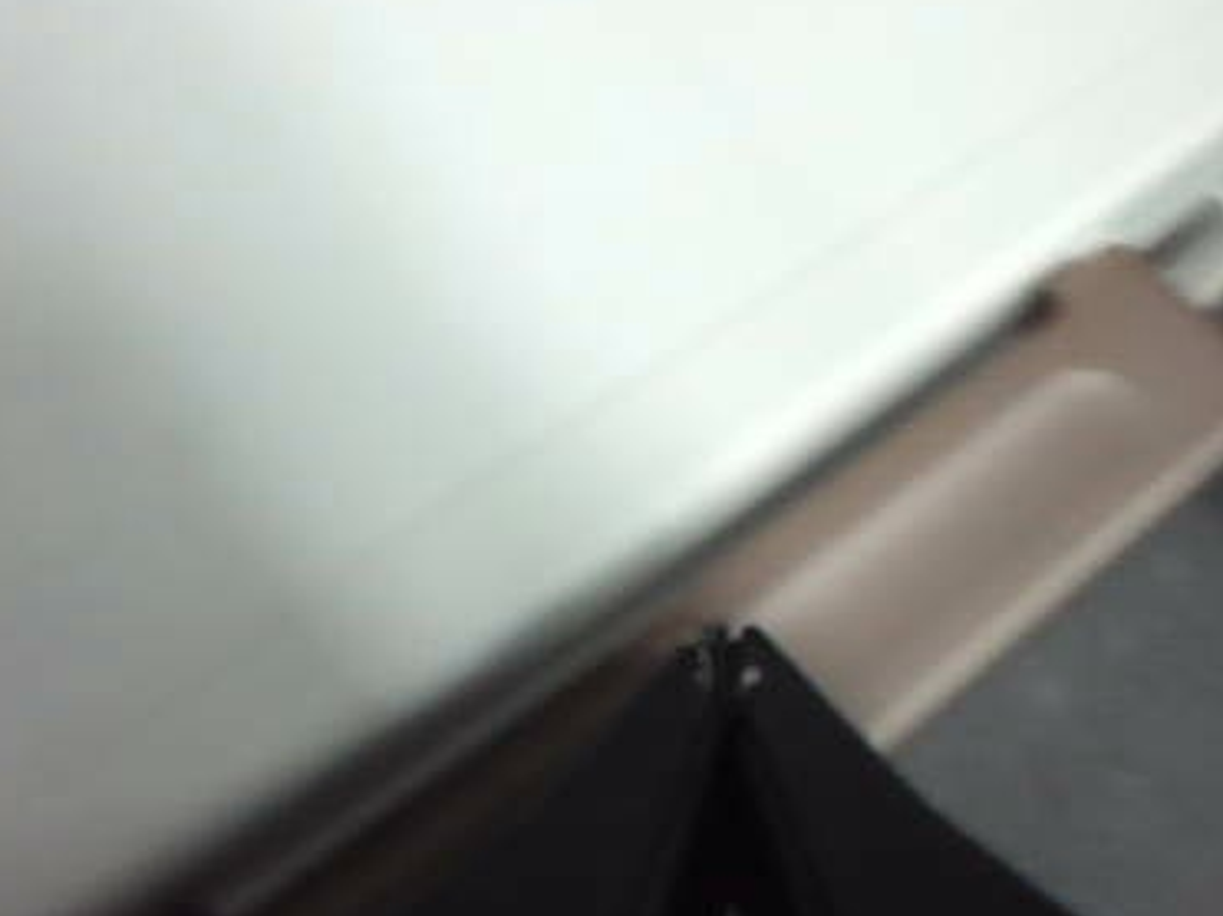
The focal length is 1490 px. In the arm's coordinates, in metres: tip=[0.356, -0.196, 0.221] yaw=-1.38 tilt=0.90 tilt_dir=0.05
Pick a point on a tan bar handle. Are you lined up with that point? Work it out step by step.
Tan bar handle: at (1033, 456)
Where the gripper would land if it went straight down: (724, 761)
Error right in the picture ≈ 0.034 m
Error up in the picture ≈ 0.036 m
Picture right, in the arm's axes = (cos(yaw), sin(yaw)) = (cos(-1.38), sin(-1.38)) = (0.190, -0.982)
Picture up, in the arm's axes = (-sin(yaw), cos(yaw)) = (0.982, 0.190)
Move = error right * picture right + error up * picture up = 0.034 * (0.190, -0.982) + 0.036 * (0.982, 0.190) = (0.042, -0.027) m
Goal = tip + move = (0.356, -0.196) + (0.042, -0.027) = (0.398, -0.223) m
Length of the move = sqrt(0.042^2 + (-0.027)^2) = 0.050 m
Lined up (within 0.02 m)? 0.050 >= 0.02, so no
